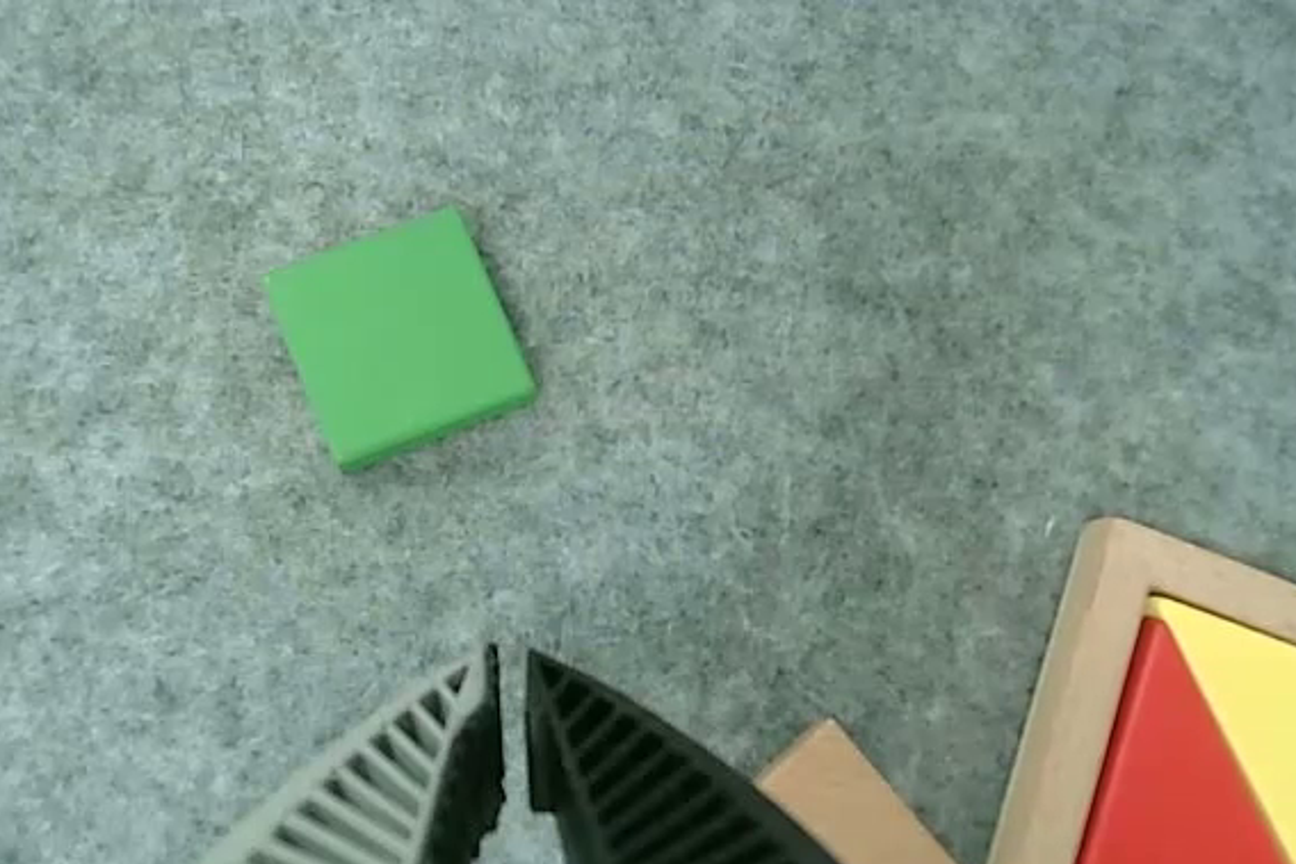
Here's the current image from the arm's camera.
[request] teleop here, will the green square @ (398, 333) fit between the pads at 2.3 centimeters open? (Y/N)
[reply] N
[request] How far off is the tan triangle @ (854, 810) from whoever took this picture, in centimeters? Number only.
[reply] 16.7
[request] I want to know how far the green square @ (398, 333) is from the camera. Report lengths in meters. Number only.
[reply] 0.172
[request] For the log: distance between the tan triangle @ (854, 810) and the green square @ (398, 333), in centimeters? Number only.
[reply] 10.8
